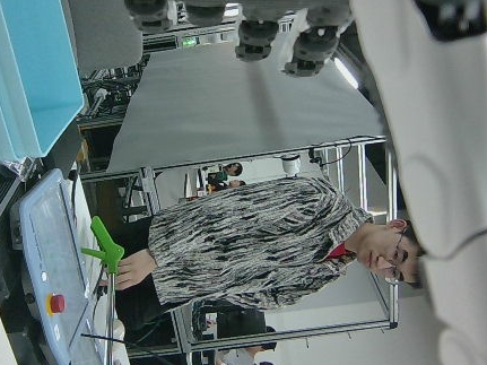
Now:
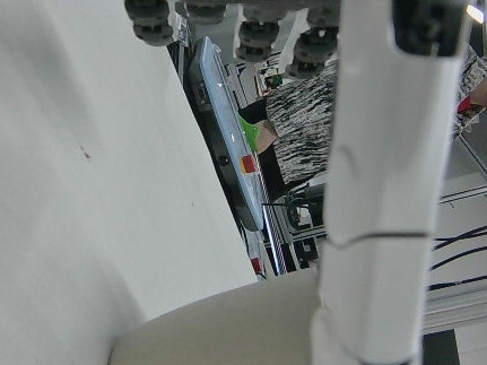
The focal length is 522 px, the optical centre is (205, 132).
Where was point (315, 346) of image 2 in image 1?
out of view
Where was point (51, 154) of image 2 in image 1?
out of view
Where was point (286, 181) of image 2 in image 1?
[162, 302]
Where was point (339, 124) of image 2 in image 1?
moved
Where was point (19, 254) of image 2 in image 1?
out of view
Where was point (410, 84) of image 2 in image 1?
moved
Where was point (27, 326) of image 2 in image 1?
out of view
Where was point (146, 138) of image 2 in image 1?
out of view
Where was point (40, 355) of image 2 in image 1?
out of view
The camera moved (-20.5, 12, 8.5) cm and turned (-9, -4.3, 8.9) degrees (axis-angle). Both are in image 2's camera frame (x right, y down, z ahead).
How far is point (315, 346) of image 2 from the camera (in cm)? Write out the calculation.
Same point in image 1: out of view, so can't triangulate
Estimated depth ≈ 12.4 cm
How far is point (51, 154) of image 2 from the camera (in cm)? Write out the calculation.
Same point in image 1: out of view, so can't triangulate
Estimated depth ≈ 25.2 cm
